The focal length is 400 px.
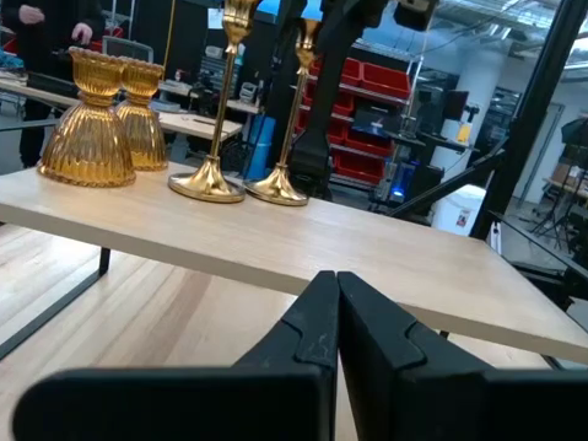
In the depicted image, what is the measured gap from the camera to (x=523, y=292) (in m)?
0.297

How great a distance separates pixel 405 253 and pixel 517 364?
0.294 meters

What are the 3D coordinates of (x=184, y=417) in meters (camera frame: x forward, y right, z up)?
(0.036, -0.010, -0.018)

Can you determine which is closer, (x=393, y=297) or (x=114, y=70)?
(x=393, y=297)

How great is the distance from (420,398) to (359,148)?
4.375 m

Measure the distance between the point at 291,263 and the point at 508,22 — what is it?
423.4 cm

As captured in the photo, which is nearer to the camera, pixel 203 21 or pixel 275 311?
pixel 275 311

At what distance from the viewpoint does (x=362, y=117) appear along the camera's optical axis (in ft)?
13.639

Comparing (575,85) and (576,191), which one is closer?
(576,191)

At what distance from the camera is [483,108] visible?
3734mm

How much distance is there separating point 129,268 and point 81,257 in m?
0.058

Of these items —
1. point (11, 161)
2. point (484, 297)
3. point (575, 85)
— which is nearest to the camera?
point (484, 297)

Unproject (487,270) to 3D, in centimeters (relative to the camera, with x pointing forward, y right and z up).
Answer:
(32.7, 16.2, -4.2)

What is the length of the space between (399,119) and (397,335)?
14.102 ft

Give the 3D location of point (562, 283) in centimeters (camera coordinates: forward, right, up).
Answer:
(80.4, 55.7, -13.0)

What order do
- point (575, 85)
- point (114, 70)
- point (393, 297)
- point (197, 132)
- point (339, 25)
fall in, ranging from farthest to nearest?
1. point (575, 85)
2. point (197, 132)
3. point (339, 25)
4. point (114, 70)
5. point (393, 297)

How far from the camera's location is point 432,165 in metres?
3.843

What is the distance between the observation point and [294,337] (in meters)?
0.068

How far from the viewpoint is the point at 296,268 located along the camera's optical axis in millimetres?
241

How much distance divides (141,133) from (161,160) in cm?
3.1

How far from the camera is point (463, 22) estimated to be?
11.947 feet

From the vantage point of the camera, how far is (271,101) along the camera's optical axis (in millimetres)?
4618

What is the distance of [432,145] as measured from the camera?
3.464 metres
